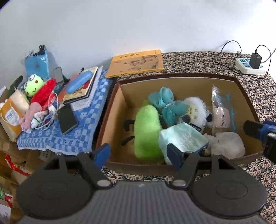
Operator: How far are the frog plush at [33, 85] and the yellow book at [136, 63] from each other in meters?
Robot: The distance is about 0.569 m.
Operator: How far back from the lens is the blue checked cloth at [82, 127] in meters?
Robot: Around 0.408 m.
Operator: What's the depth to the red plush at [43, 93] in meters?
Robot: Approximately 0.508 m.
